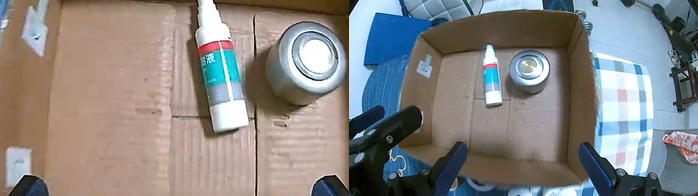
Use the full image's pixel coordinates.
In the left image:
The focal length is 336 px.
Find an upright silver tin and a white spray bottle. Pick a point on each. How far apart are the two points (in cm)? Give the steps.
Upright silver tin: pixel (307, 63), depth ≈ 28.2 cm
White spray bottle: pixel (220, 66), depth ≈ 30.2 cm
Gap in the image plane ≈ 7.7 cm
Depth gap = 30.2 - 28.2 = 2.0 cm
Straight-line distance = sqrt(gap in the image plane^2 + depth gap^2) = sqrt(7.7^2 + 2.0^2) = 8.0 cm
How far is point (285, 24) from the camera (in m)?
0.345
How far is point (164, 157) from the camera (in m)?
0.305
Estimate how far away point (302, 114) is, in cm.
32.5
